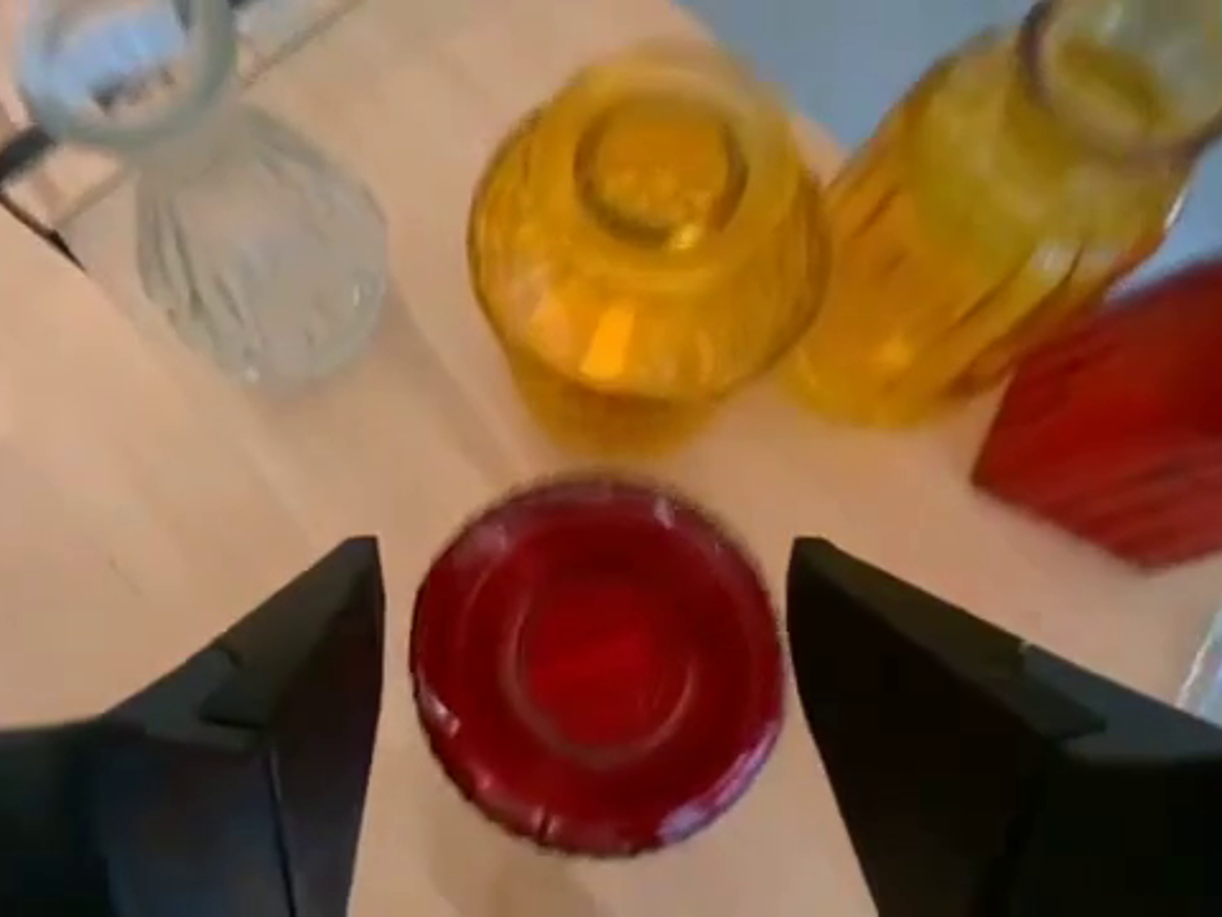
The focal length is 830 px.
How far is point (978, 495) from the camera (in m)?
0.217
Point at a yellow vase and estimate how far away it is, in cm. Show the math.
Location: (1001, 205)
Opposite edges: (916, 87), (1101, 294)
Apparent size = sqrt((1101 - 916)^2 + (294 - 87)^2) = 278 px
Actual size ≈ 5.3 cm
Distance = focal length * actual size / apparent size = 830 * 5.3 / 278 = 15.8 cm
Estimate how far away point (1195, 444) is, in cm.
15.8
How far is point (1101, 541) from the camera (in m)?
0.208
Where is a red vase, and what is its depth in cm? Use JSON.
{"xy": [1154, 447], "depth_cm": 16.6}
